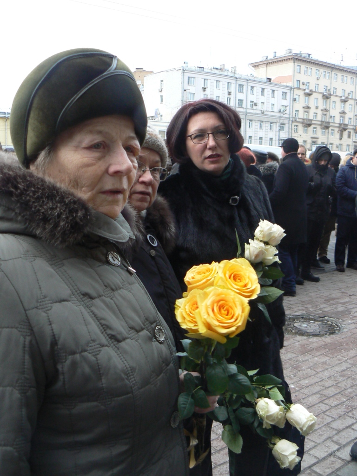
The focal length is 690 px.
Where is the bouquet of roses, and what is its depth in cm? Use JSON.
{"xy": [217, 342], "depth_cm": 146.7}
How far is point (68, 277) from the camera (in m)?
1.332
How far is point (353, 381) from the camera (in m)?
2.945
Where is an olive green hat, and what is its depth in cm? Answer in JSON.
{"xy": [73, 98], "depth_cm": 134.6}
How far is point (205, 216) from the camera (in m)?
2.068
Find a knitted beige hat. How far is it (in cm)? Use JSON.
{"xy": [156, 145], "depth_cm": 183.6}
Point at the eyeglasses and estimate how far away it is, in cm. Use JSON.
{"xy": [206, 135], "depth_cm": 208.8}
